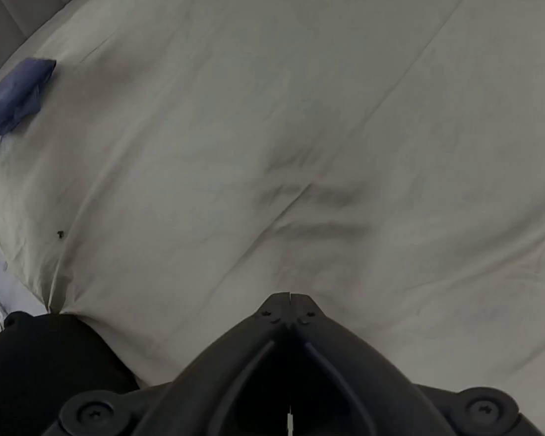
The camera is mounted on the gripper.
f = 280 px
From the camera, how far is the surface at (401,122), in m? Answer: In this image, the depth of the surface at (401,122) is roughly 0.237 meters.
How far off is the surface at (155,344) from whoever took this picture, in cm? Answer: Along the camera's viewing axis, the surface at (155,344) is 21.1 centimeters out.
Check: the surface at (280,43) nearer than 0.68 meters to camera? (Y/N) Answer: Y
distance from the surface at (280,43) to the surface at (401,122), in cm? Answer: The 3D distance between the surface at (280,43) and the surface at (401,122) comes to 17.8 centimeters.
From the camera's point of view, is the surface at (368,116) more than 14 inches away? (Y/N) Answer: N
